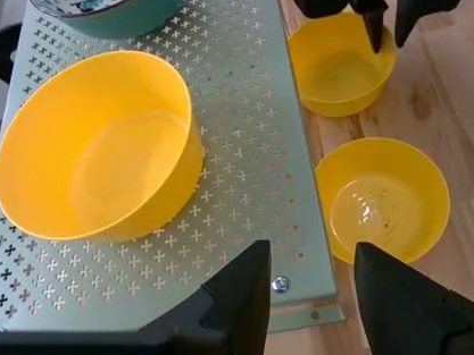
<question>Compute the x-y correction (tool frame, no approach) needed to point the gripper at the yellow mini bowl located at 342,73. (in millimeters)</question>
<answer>right by 56, up by 46</answer>
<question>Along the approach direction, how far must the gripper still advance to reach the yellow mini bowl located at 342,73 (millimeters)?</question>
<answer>360</answer>
